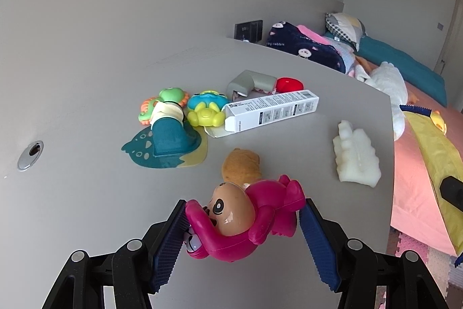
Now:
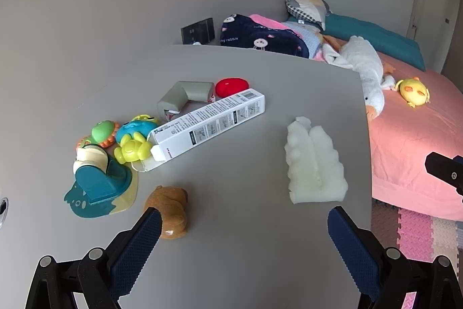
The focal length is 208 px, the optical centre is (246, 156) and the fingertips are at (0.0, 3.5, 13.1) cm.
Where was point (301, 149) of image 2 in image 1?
[351, 141]
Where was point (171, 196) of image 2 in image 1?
[250, 156]
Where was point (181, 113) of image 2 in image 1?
[249, 96]
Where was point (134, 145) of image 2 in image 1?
[211, 112]
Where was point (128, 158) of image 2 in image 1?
[202, 122]
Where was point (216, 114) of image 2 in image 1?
[282, 103]
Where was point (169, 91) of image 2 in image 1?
[238, 76]
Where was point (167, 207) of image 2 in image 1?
[250, 163]
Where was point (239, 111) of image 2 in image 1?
[298, 105]
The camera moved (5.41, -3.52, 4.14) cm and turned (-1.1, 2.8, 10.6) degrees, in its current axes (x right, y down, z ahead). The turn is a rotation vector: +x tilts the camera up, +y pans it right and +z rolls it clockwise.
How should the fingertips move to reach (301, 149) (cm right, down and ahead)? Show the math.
Same point in image 1: (351, 141)
Lens distortion: too large to triangulate
Depth by eye ≈ 18.0 cm
Right of the camera = (x - centre x) × depth / focal length = (301 - 246) × 18.0 / 208 = 4.8 cm
Down from the camera = (y - centre y) × depth / focal length = (149 - 156) × 18.0 / 208 = -0.6 cm
Offset = (right, down, depth) - fingertips = (4.8, -0.6, 18.0) - (0.0, 3.5, 13.1) = (4.8, -4.1, 4.9) cm
Would the fingertips close on that exact spot? no
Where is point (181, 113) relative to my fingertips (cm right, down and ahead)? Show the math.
Same point in image 1: (249, 96)
Lens distortion: small
With the camera's turn undone = (249, 96) rotated by (1.1, -2.8, -10.6) degrees = (227, 93)
Parallax in x = 227 - 181 = 46 px
Pixels from centre = 227 - 246 = -19 px
Depth = (focal length × move right - pixels from centre × move ahead) / parallax = (208 × 5.41 - (-19) × 4.14) / 46 = (1125.28 - (-78.66)) / 46 = 1203.94 / 46 = 26.2 cm
Right of the camera ≈ -8.6 cm
Down from the camera ≈ -5.7 cm
Offset = (right, down, depth) - fingertips = (-8.6, -5.7, 26.2) - (0.0, 3.5, 13.1) = (-8.6, -9.2, 13.1) cm
Would the fingertips close on that exact spot? no
